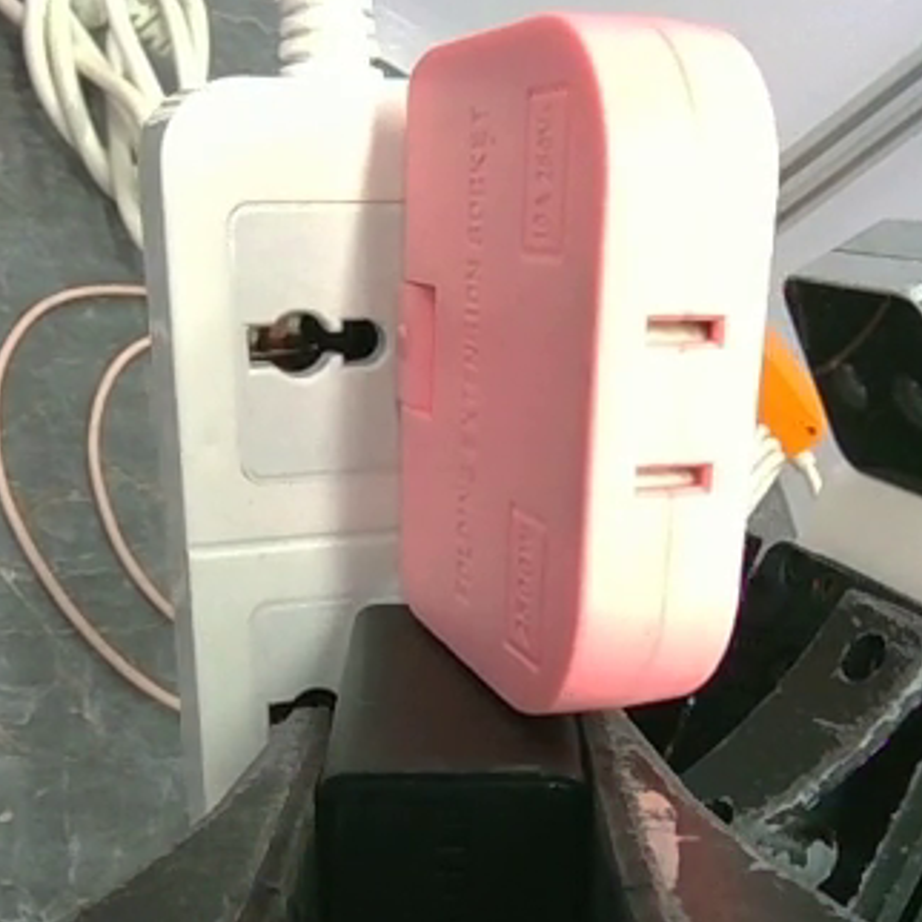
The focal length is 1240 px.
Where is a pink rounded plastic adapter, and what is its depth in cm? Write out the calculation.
Location: (576, 365)
Endpoints: (576, 712), (590, 16)
Apparent size = √((590 − 576)² + (712 − 16)²) = 696 px
Real size ≈ 6.2 cm
Distance from the camera = focal length × real size / apparent size = 1240 × 6.2 / 696 = 11.0 cm
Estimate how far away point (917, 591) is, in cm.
20.7
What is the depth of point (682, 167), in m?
0.103
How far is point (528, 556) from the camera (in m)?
0.119
